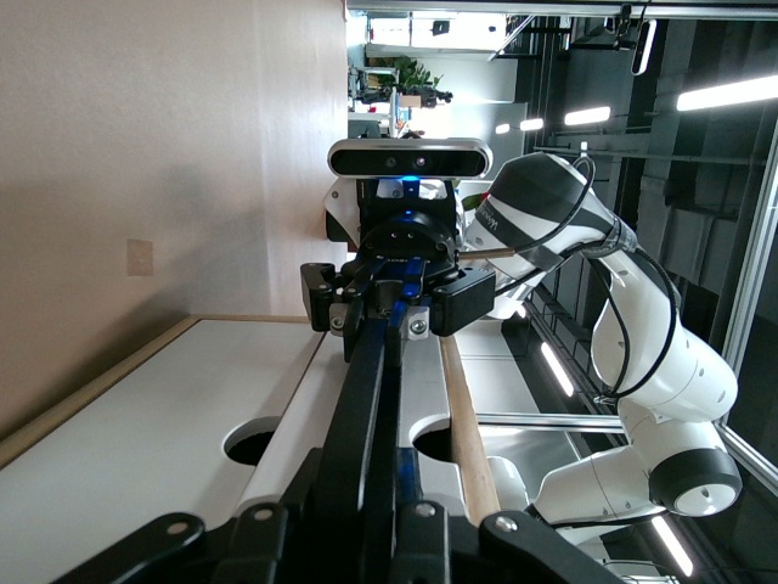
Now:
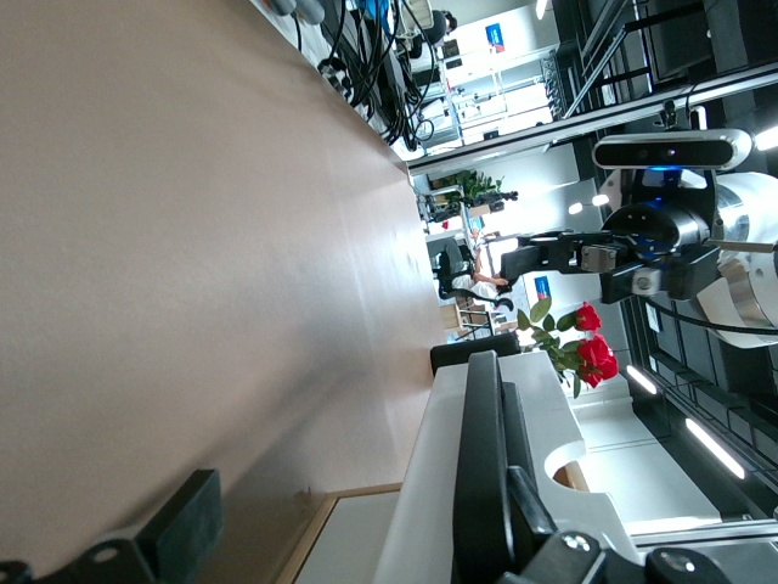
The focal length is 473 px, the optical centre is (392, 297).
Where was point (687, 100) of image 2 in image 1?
[643, 10]
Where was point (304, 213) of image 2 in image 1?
out of view
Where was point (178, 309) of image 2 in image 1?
out of view
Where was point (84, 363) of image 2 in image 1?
out of view
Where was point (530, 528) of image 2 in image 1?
on the gripper
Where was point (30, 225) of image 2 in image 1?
out of view
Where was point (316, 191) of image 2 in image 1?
out of view
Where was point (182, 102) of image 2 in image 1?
out of view
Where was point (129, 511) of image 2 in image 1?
out of view
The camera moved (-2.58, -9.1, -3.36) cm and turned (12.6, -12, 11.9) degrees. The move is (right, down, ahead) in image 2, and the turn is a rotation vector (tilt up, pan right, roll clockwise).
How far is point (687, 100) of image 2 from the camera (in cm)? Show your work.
Match in image 1: (643, 10)
Lens distortion: small
Corrected for the turn = (643, 10) rotated by (-12.6, 12, -11.9) degrees = (688, 58)
Disparity in y = 58 - 100 = -42 px
Pixels from centre = 58 - 297 = -239 px
Depth = (focal length * move down - pixels from centre * move ahead) / disparity = (473 * (-9.1) - (-239) * (-3.36)) / (-42) = (-4304.3 - 803.04) / (-42) = -5107.34 / (-42) = 121.6 cm
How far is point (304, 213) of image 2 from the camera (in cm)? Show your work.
Match in image 1: out of view, so can't triangulate
Depth by eye: about 49.9 cm
